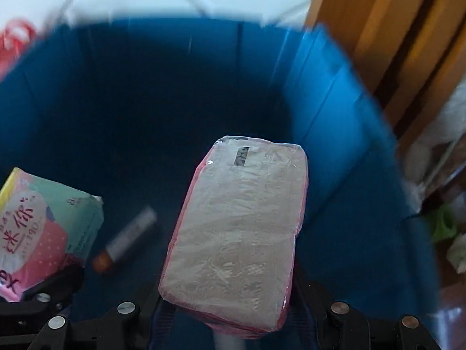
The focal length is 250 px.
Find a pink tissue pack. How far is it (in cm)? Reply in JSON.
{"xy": [228, 266], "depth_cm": 8.2}
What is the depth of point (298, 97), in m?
0.313
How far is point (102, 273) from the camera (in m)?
0.327
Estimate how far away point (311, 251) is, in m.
0.240
